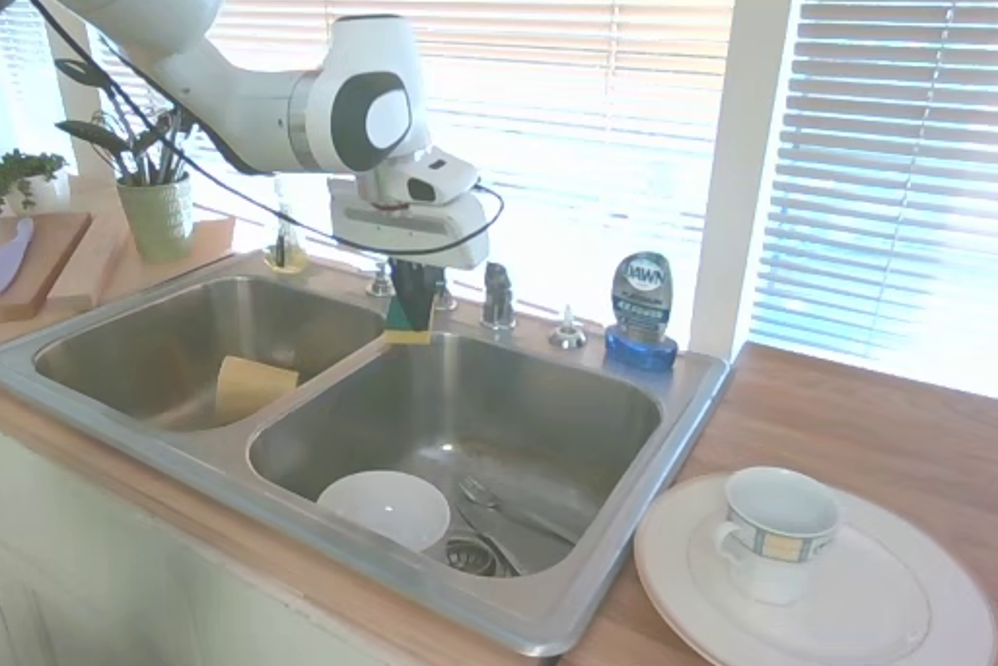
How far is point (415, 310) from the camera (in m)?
0.867
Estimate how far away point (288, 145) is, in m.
0.674
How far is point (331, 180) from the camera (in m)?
0.863
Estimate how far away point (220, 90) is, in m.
0.674
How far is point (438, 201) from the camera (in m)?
0.737
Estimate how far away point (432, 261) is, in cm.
80.1
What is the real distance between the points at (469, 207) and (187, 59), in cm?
29.4
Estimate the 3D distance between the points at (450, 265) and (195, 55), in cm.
31.3
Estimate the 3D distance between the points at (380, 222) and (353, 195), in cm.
4.2
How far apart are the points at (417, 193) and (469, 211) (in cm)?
5.5
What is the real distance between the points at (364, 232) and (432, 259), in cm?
9.5
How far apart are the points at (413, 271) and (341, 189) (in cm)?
12.0
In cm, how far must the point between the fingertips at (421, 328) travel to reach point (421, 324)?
1.7
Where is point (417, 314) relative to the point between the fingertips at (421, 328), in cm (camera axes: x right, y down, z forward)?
-0.5, -1.6, -2.5
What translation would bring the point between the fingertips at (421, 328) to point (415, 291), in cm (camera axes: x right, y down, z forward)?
-0.7, -4.2, -4.2
